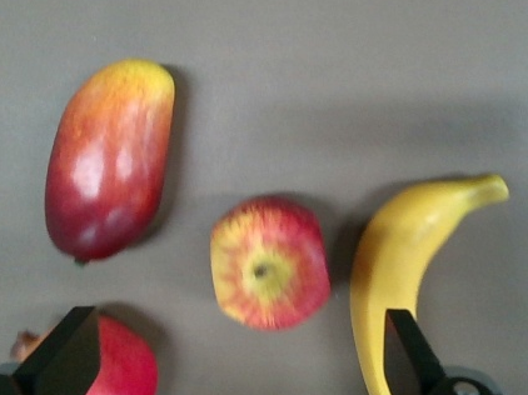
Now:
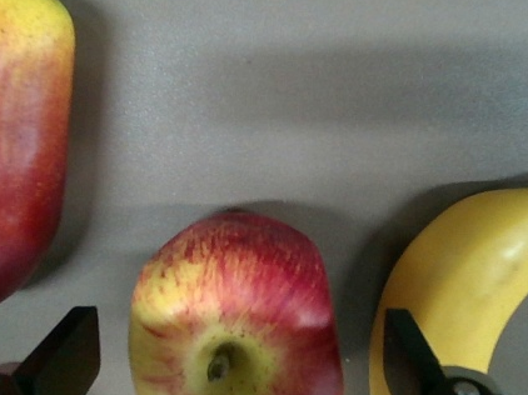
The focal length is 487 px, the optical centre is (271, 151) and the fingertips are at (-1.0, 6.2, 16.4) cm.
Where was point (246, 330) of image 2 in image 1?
[275, 250]
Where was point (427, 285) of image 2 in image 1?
[381, 238]
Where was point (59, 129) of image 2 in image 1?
[165, 145]
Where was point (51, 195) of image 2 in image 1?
[160, 184]
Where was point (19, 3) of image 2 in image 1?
[150, 74]
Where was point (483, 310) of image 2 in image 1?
[413, 251]
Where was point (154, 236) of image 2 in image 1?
[214, 213]
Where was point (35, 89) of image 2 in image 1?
[156, 123]
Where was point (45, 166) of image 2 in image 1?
[159, 167]
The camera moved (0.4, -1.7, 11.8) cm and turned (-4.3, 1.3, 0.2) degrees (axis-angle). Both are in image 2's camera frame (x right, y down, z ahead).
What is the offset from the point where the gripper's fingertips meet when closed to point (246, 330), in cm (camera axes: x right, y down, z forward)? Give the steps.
In image 1: (275, 250)
Lens distortion: small
Without the rotation = (275, 250) rotated by (4.3, -1.3, -0.2) degrees = (264, 212)
Disparity in y = 212 - 330 = -118 px
Pixels from centre = 212 - 151 = 61 px
Depth = (focal length × move down - pixels from centre × move ahead) / disparity = (487 × (-1.7) - 61 × 11.8) / (-118) = (-827.9 - 719.8) / (-118) = -1547.7 / (-118) = 13.1 cm
Right of the camera = (x - centre x) × depth / focal length = (246 - 271) × 13.1 / 487 = -0.7 cm
Down from the camera = (y - centre y) × depth / focal length = (330 - 151) × 13.1 / 487 = 4.8 cm
Offset = (right, down, depth) - fingertips = (-0.7, 4.8, 13.1) - (-1.0, 6.2, 16.4) = (0.3, -1.4, -3.3) cm
Would closing now pinch that exact spot? maybe
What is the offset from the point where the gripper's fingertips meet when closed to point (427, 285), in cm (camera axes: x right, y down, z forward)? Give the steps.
In image 1: (381, 238)
Lens distortion: small
Without the rotation = (381, 238) rotated by (4.3, -1.3, -0.2) degrees = (369, 200)
Disparity in y = 200 - 285 = -85 px
Pixels from centre = 200 - 151 = 49 px
Depth = (focal length × move down - pixels from centre × move ahead) / disparity = (487 × (-1.7) - 49 × 11.8) / (-85) = (-827.9 - 578.2) / (-85) = -1406.1 / (-85) = 16.5 cm
Right of the camera = (x - centre x) × depth / focal length = (427 - 271) × 16.5 / 487 = 5.3 cm
Down from the camera = (y - centre y) × depth / focal length = (285 - 151) × 16.5 / 487 = 4.5 cm
Offset = (right, down, depth) - fingertips = (5.3, 4.5, 16.5) - (-1.0, 6.2, 16.4) = (6.3, -1.7, 0.1) cm
Would closing now pinch that exact spot? no
